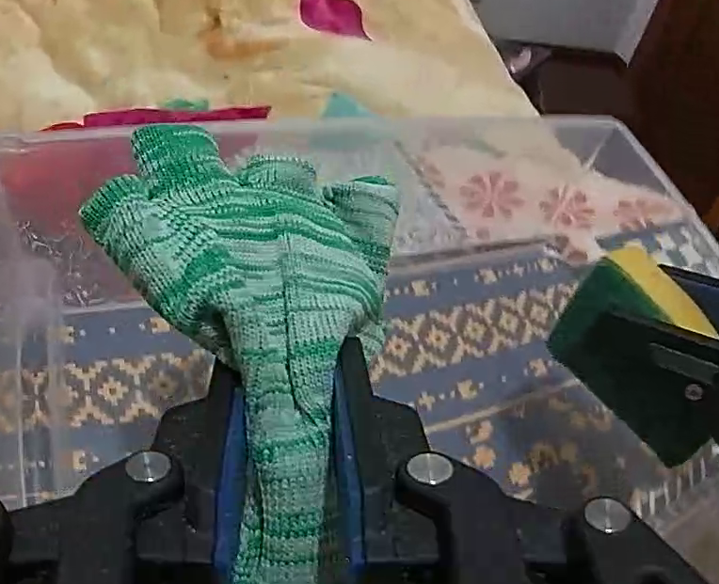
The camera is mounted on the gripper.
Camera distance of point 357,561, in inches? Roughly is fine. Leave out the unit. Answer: 3
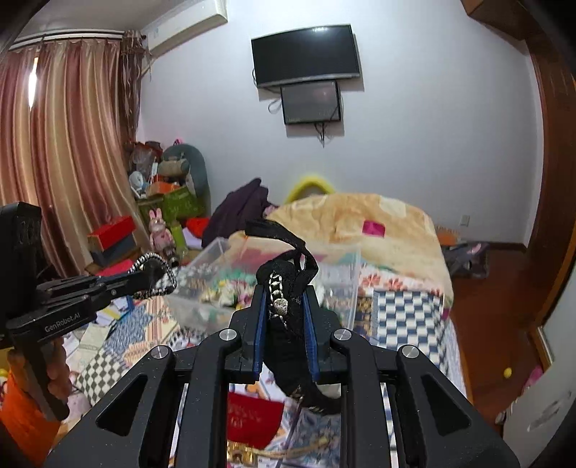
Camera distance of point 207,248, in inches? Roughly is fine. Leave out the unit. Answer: 15
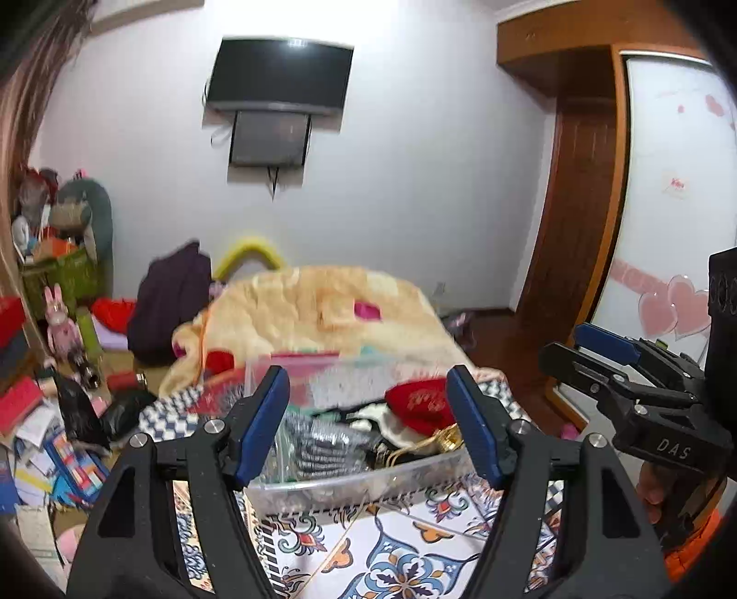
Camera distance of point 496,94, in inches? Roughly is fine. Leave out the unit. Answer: 59
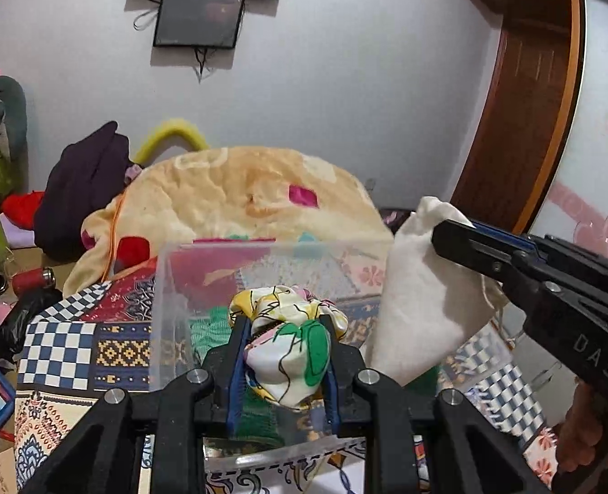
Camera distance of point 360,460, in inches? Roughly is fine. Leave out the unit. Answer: 6
